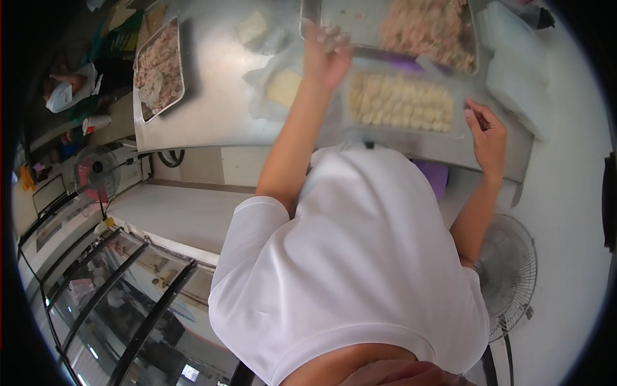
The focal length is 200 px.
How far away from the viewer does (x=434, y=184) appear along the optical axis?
3.351ft

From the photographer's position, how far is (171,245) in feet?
2.979

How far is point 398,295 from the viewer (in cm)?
16.5

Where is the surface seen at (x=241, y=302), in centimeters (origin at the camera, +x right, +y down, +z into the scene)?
(-7.9, 10.5, 17.8)

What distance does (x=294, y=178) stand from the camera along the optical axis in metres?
0.369

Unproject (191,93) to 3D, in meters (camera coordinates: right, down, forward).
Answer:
(-0.448, -0.388, 0.526)

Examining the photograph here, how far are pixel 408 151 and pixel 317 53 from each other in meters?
0.401

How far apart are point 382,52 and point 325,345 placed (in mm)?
609

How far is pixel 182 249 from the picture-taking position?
34.80 inches

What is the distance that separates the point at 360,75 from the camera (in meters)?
0.428

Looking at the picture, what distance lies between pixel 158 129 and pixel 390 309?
959 millimetres

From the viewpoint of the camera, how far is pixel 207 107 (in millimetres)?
553

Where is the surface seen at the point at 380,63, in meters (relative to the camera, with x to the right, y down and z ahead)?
(0.169, -0.368, 0.409)

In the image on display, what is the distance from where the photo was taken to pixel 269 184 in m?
0.368

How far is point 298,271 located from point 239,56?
2.054 feet

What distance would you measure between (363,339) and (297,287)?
3.15 inches

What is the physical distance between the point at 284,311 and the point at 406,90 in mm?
535

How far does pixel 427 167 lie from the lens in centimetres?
97.5
